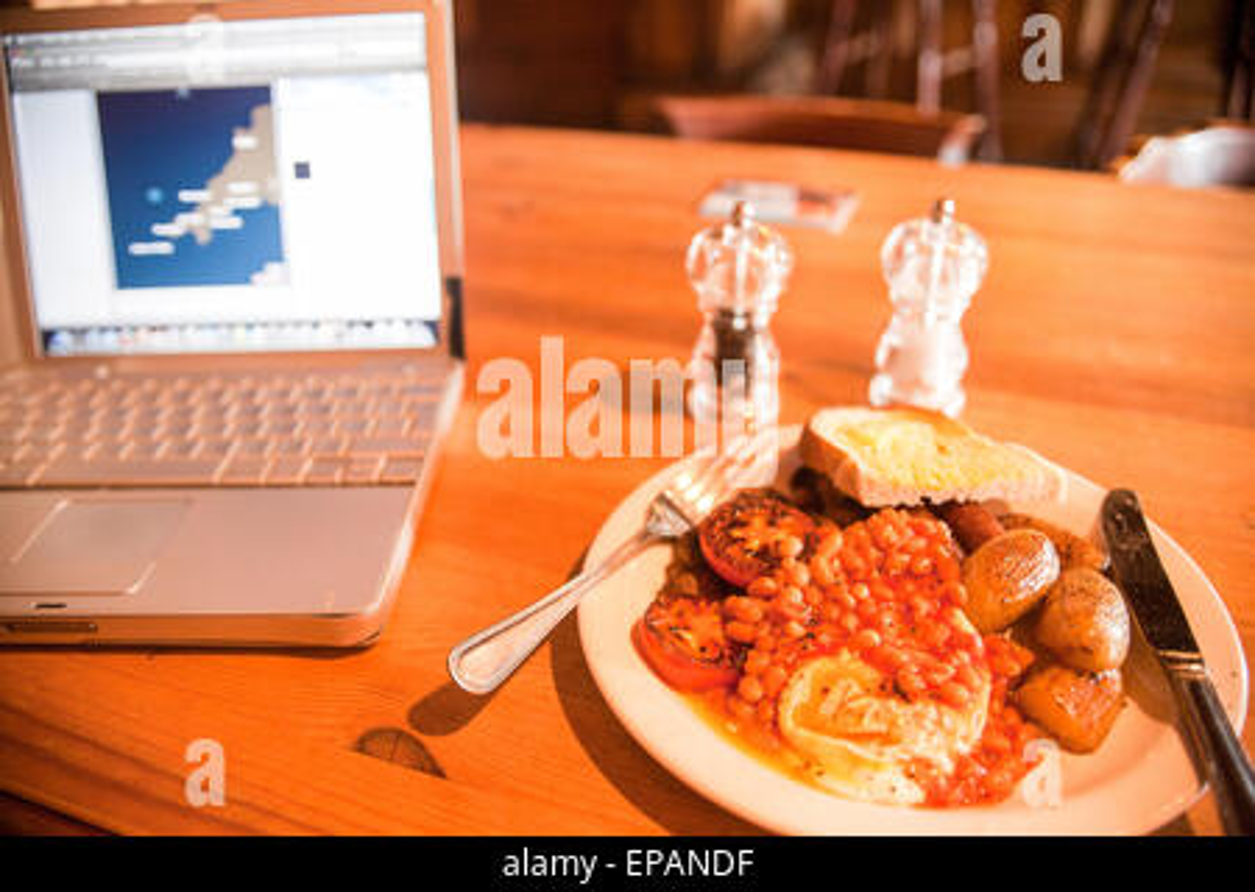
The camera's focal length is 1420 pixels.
Q1. Let me know the length of the slice of toast at 921,458. (in cm) No need to be exact.
A1. 13 centimeters

Q2. Width of the grilled tomato at 754,536 please. (in cm) No need to be exact.
A2. 5 centimeters

Q3. Need depth of the pepper grinder at 737,319 from the camera. (in cm) No need to be exact.
A3. 82 centimeters

Q4. At what distance from the camera does the metal fork at 659,525 appear? (in cm) No need to be exact.
A4. 67 centimeters

Q5. length the white plate at 787,804 please
(in cm) No need to be exact.
A5. 25 centimeters

Q6. Who's closer to the camera, the slice of toast at 921,458 or the white plate at 787,804?
A6. The white plate

Q7. How long would the pepper grinder at 737,319 be if I held it up to a ruler? (in cm) No need to be exact.
A7. 13 centimeters

